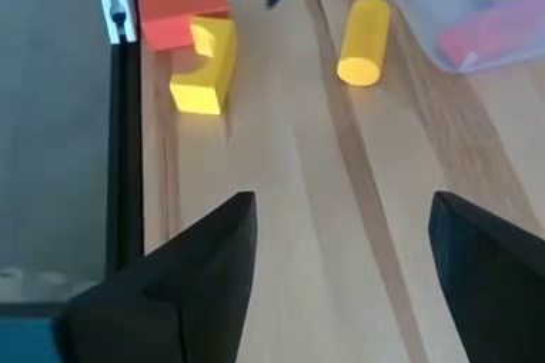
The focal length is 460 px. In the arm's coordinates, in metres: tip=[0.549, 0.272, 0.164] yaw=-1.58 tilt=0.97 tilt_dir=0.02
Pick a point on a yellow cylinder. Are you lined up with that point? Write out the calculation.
Yellow cylinder: pixel (363, 39)
Going straight down, the gripper lands at: (330, 345)
Gap right in the picture ≈ 0.027 m
Gap up in the picture ≈ 0.187 m
Picture right, in the arm's axes = (cos(yaw), sin(yaw)) = (cos(-1.58), sin(-1.58)) = (-0.009, -1.000)
Picture up, in the arm's axes = (-sin(yaw), cos(yaw)) = (1.000, -0.009)
Move = gap right × picture right + gap up × picture up = 0.027 × (-0.009, -1.000) + 0.187 × (1.000, -0.009) = (0.187, -0.029) m
Target = tip + move = (0.549, 0.272) + (0.187, -0.029) = (0.736, 0.243) m
Length of the move = √(0.187² + (-0.029)²) = 0.189 m
Lined up (within 0.02 m)? 0.189 ≥ 0.02, so no
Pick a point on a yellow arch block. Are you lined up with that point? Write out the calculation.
Yellow arch block: pixel (206, 67)
Going straight down, the gripper lands at: (330, 345)
Gap right in the picture ≈ -0.076 m
Gap up in the picture ≈ 0.160 m
Picture right, in the arm's axes = (cos(yaw), sin(yaw)) = (cos(-1.58), sin(-1.58)) = (-0.009, -1.000)
Picture up, in the arm's axes = (-sin(yaw), cos(yaw)) = (1.000, -0.009)
Move = gap right × picture right + gap up × picture up = -0.076 × (-0.009, -1.000) + 0.160 × (1.000, -0.009) = (0.161, 0.075) m
Target = tip + move = (0.549, 0.272) + (0.161, 0.075) = (0.710, 0.347) m
Length of the move = √(0.161² + 0.075²) = 0.178 m
Lined up (within 0.02 m)? 0.178 ≥ 0.02, so no
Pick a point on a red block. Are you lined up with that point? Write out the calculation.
Red block: pixel (181, 10)
Going straight down, the gripper lands at: (330, 345)
Gap right in the picture ≈ -0.098 m
Gap up in the picture ≈ 0.206 m
Picture right, in the arm's axes = (cos(yaw), sin(yaw)) = (cos(-1.58), sin(-1.58)) = (-0.009, -1.000)
Picture up, in the arm's axes = (-sin(yaw), cos(yaw)) = (1.000, -0.009)
Move = gap right × picture right + gap up × picture up = -0.098 × (-0.009, -1.000) + 0.206 × (1.000, -0.009) = (0.207, 0.096) m
Target = tip + move = (0.549, 0.272) + (0.207, 0.096) = (0.756, 0.368) m
Length of the move = √(0.207² + 0.096²) = 0.228 m
Lined up (within 0.02 m)? 0.228 ≥ 0.02, so no
